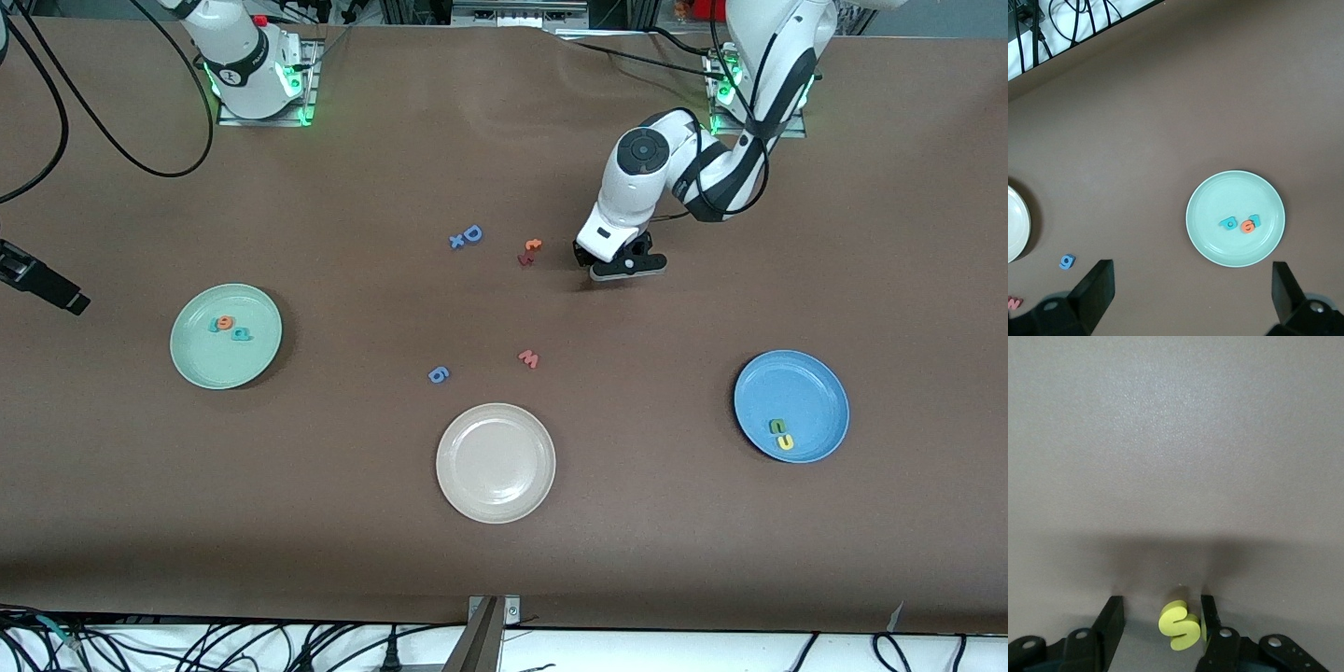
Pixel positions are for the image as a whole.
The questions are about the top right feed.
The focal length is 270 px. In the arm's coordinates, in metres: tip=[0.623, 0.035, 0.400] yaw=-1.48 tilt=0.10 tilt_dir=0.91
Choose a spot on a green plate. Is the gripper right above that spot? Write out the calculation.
Green plate: at (1219, 245)
Going straight down, the gripper lands at: (1220, 188)
Error right in the picture ≈ -0.005 m
Error up in the picture ≈ -0.121 m
Picture right, in the arm's axes = (cos(yaw), sin(yaw)) = (cos(-1.48), sin(-1.48)) = (0.091, -0.996)
Picture up, in the arm's axes = (-sin(yaw), cos(yaw)) = (0.996, 0.091)
Move = error right · picture right + error up · picture up = -0.005 · (0.091, -0.996) + (-0.121) · (0.996, 0.091) = (-0.121, -0.006) m
Goal = tip + move = (0.623, 0.035) + (-0.121, -0.006) = (0.502, 0.029) m
Length of the move = √((-0.121)² + (-0.006)²) = 0.121 m
Lined up (within 0.02 m)? 0.121 ≥ 0.02, so no
